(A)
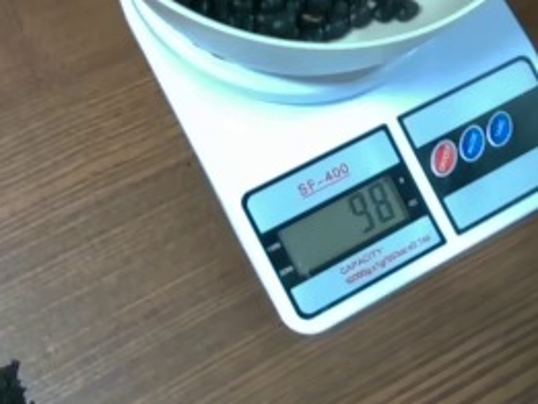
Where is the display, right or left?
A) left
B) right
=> B
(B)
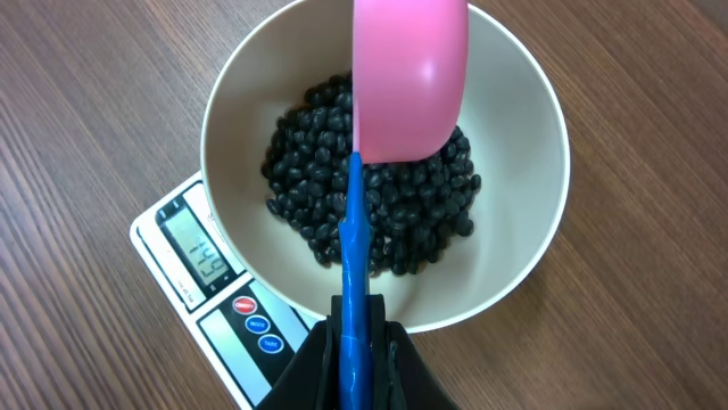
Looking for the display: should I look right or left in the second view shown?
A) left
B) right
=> A
